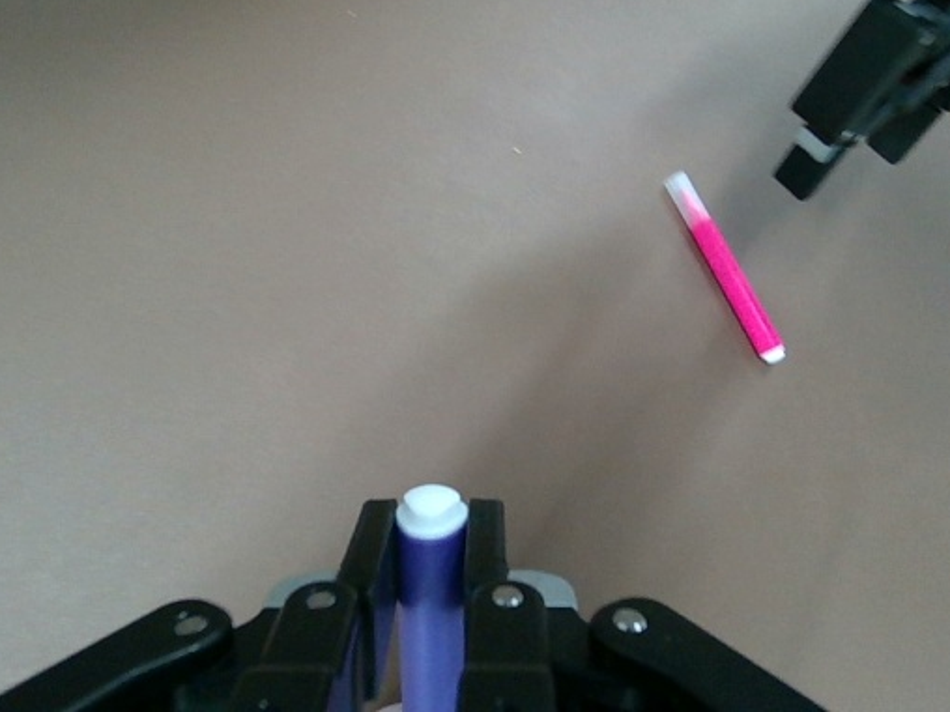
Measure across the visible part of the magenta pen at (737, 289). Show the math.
True span ≈ 13.4 cm
Edge pixels: (672, 174), (777, 361)
Span in the image = √((777 - 672)² + (361 - 174)²) = 214 px
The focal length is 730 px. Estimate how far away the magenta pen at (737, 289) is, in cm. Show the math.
Distance from the camera = focal length · true span / span in the image = 730 · 13.4 / 214 = 45.7 cm
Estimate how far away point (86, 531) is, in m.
0.282
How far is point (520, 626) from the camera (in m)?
0.110
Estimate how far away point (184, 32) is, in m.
0.388
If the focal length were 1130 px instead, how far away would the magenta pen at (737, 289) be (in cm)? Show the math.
Distance from the camera = focal length · true span / span in the image = 1130 · 13.4 / 214 = 70.8 cm
